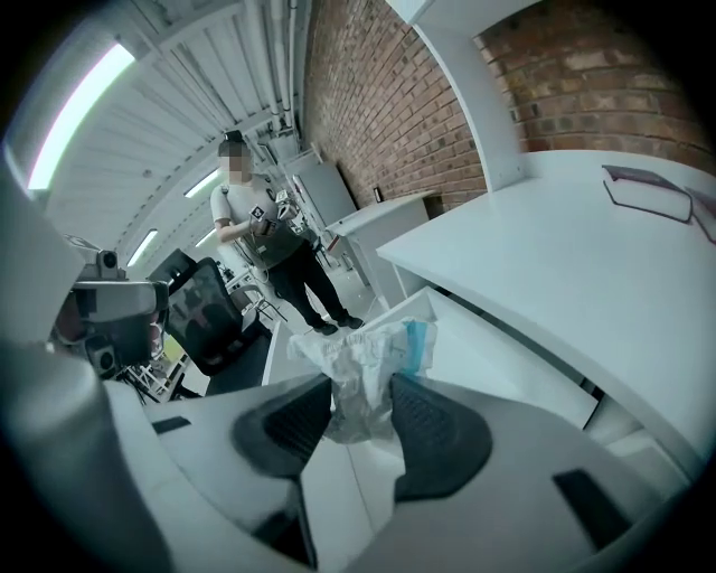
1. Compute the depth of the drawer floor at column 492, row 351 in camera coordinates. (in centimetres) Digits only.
21.7
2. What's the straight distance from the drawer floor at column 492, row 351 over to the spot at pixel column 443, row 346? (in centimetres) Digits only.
10.4
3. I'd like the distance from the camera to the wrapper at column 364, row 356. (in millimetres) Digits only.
106
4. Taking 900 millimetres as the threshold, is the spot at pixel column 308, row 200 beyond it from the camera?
yes
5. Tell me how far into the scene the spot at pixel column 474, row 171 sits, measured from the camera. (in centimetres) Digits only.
58.3
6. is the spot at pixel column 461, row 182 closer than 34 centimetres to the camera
no
